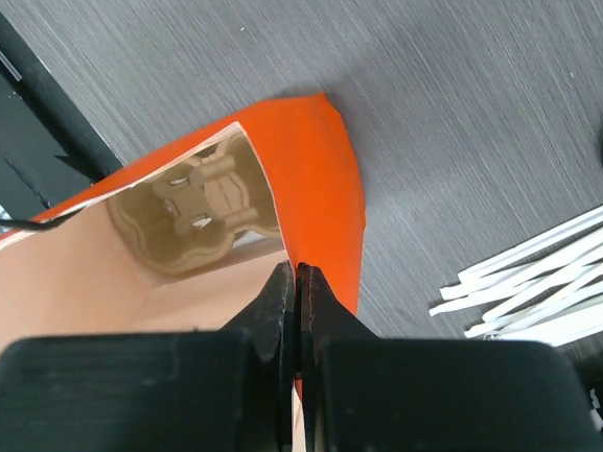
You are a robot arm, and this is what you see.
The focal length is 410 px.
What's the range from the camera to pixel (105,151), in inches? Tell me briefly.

The camera is separated from pixel (105,151) by 16.0 inches.

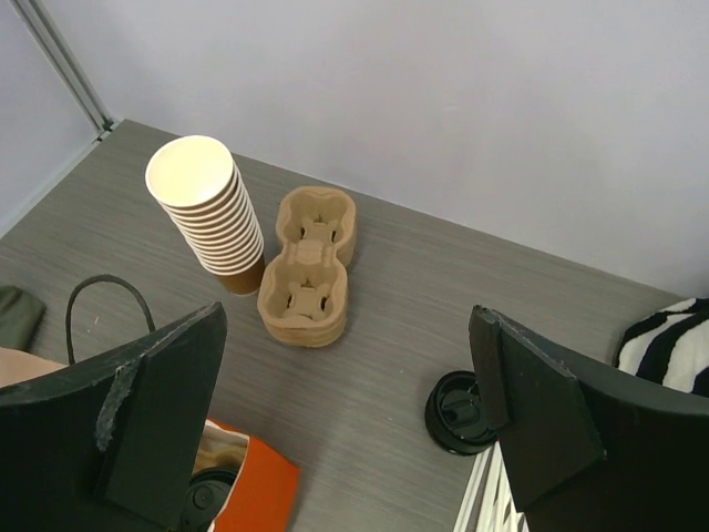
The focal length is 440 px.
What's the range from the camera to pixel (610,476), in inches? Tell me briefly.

The camera is separated from pixel (610,476) by 2.8 inches.

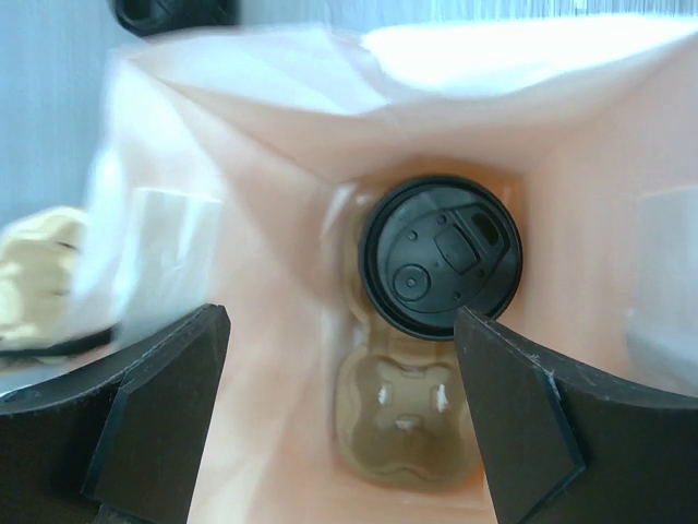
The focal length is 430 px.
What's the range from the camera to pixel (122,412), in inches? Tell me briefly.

The camera is separated from pixel (122,412) by 3.1 inches.

